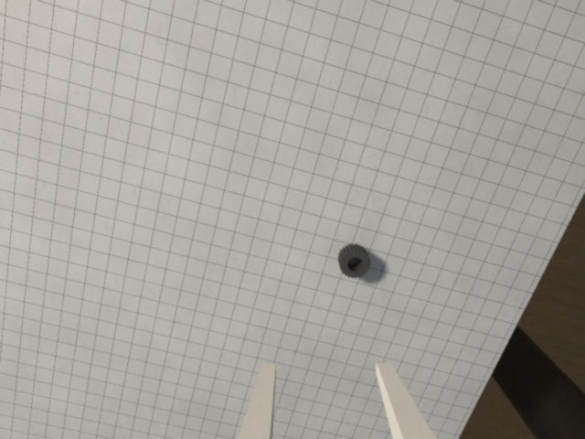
> How far does the gear at (355, 267) lie from the point of view of this shot?
A. 52.2 in
B. 21.3 in
C. 13.6 in
D. 33.3 in
C
> What is the depth value of the spot at (356, 271)?
A. 24.4 in
B. 13.3 in
B
> Report the depth value at the spot at (354, 377).
A. 21.5 in
B. 15.3 in
C. 42.5 in
D. 30.2 in
B
> distance from camera to the spot at (107, 292)?
A. 4.5 in
B. 6.6 in
C. 9.7 in
D. 14.2 in
D
